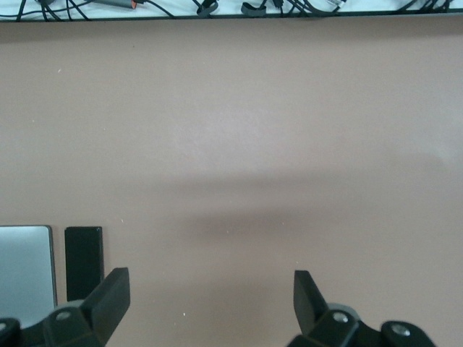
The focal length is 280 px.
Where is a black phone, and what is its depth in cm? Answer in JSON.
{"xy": [84, 261], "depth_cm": 55.9}
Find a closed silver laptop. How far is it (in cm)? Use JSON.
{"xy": [25, 264], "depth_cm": 55.8}
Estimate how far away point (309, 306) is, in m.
0.118
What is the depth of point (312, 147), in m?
0.554
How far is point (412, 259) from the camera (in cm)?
57.6
